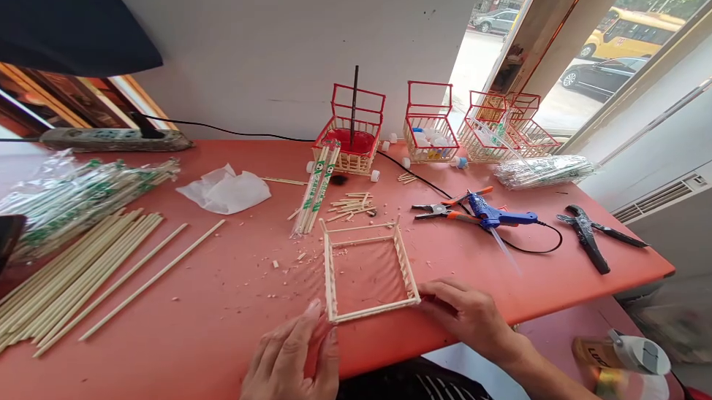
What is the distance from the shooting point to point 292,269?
1.148 feet

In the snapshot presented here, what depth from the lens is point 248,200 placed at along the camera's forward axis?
0.44m

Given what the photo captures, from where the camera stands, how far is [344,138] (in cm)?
48.9

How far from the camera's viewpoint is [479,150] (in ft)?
1.59

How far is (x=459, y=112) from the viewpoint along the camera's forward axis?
591mm

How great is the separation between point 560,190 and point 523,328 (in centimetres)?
52.5

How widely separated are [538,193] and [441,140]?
0.913 feet

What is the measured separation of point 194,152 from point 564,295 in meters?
0.75

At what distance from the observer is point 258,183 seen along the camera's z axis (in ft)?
1.48

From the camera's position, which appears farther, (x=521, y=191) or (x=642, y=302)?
(x=642, y=302)

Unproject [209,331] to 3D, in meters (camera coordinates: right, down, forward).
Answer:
(-0.154, 0.194, 0.308)

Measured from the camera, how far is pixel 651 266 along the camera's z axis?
0.29 m

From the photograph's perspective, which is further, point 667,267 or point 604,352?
point 604,352

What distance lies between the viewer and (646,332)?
1.815ft

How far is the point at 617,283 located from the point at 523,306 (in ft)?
0.64

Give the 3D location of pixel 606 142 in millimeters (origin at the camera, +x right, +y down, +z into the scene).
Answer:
(1062, -338, 764)

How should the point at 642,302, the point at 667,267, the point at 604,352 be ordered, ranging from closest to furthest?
the point at 667,267
the point at 604,352
the point at 642,302

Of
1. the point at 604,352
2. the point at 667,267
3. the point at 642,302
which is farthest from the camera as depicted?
the point at 642,302

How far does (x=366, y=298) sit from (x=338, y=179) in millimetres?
296

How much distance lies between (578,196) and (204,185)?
2.491 feet

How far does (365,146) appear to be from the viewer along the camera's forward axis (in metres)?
0.49

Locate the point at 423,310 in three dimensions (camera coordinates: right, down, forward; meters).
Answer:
(0.080, 0.179, 0.266)
